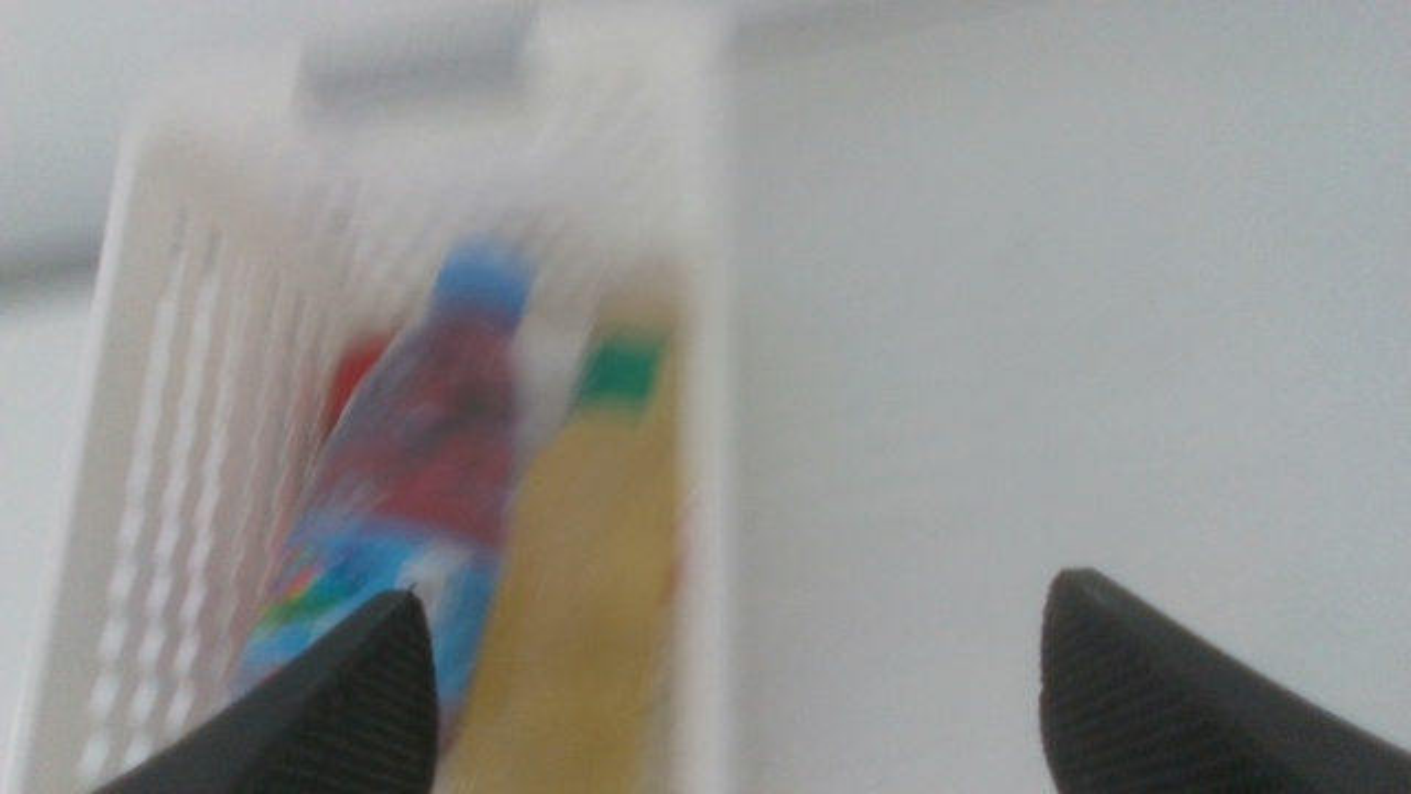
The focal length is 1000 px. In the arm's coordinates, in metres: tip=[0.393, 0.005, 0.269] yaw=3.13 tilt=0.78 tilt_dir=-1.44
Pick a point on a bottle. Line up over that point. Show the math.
Bottle: pixel (433, 492)
Spot straight below the gripper: (840, 747)
Gap right in the image ~ -0.115 m
Gap up in the image ~ 0.076 m
Image right, in the arm's axes = (cos(yaw), sin(yaw)) = (cos(3.13), sin(3.13)) = (-1.000, 0.012)
Image up, in the arm's axes = (-sin(yaw), cos(yaw)) = (-0.012, -1.000)
Move = gap right * image right + gap up * image up = -0.115 * (-1.000, 0.012) + 0.076 * (-0.012, -1.000) = (0.114, -0.077) m
Target = tip + move = (0.393, 0.005) + (0.114, -0.077) = (0.507, -0.072) m
Length of the move = sqrt(0.114**2 + (-0.077)**2) = 0.138 m
Lined up already (within 0.02 m)? 0.138 >= 0.02, so no
